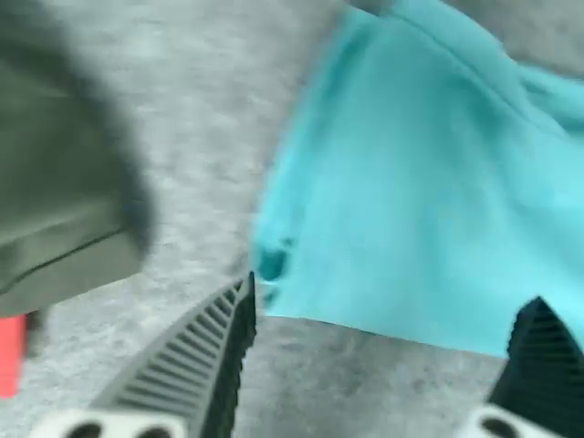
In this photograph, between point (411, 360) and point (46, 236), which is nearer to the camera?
point (46, 236)

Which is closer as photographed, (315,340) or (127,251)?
(127,251)

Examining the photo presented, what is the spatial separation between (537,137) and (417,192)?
5.7cm

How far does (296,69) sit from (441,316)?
14.6 cm

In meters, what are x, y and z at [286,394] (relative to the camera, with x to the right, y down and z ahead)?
(-0.002, 0.099, 0.235)

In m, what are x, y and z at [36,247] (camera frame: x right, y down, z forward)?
(-0.096, 0.010, 0.157)

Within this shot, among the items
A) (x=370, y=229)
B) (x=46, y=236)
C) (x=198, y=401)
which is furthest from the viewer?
(x=370, y=229)

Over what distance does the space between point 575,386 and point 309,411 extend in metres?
0.186

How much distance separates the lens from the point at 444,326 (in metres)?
0.223

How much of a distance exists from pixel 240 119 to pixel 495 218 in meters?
0.130

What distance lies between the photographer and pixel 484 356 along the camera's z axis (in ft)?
0.758

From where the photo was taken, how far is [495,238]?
204mm

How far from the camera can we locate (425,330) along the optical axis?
22.3 cm

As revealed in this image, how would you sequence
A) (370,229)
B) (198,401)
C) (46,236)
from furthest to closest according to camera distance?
1. (370,229)
2. (46,236)
3. (198,401)

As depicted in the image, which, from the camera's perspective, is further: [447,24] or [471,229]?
[471,229]

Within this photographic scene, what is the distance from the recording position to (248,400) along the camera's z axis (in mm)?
235

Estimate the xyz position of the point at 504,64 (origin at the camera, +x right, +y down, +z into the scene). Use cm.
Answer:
(8.9, -6.5, 17.2)

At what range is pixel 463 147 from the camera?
7.34 inches

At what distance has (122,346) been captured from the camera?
216 millimetres

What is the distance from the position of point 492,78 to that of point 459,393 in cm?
17.4

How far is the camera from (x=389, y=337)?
0.734 feet

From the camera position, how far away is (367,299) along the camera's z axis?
0.215m

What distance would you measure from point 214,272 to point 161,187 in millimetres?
49
